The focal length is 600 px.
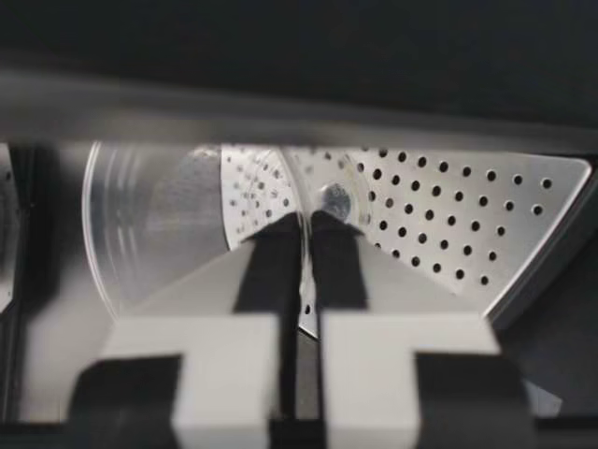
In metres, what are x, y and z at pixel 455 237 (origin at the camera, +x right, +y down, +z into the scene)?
(0.054, 0.001, 0.202)

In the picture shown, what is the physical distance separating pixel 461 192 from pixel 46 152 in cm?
44.8

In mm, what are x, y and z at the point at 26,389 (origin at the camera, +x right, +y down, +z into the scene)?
(-260, 151, 573)

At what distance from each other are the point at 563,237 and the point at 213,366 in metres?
0.146

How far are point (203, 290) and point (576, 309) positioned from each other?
16.0cm

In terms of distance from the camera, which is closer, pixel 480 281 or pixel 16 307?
pixel 480 281

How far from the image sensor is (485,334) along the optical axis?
67 mm

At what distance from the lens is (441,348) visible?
64mm

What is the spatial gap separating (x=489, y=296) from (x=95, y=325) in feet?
1.163

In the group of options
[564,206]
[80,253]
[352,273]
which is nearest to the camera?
[352,273]

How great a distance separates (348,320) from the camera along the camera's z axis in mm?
70

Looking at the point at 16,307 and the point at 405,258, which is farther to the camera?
the point at 16,307

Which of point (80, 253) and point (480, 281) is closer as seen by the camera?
point (480, 281)

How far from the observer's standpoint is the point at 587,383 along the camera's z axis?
0.643 feet

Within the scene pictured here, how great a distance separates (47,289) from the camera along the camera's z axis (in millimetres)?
538

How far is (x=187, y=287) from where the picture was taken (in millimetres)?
81

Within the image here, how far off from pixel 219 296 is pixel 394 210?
150 mm

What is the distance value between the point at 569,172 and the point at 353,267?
0.114 meters

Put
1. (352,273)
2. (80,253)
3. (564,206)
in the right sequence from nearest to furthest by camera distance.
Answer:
1. (352,273)
2. (564,206)
3. (80,253)

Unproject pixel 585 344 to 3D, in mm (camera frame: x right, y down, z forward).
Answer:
(96, 37, 197)

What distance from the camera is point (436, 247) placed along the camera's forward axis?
0.678 ft

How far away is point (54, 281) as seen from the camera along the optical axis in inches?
20.78

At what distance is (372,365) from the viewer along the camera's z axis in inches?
2.44
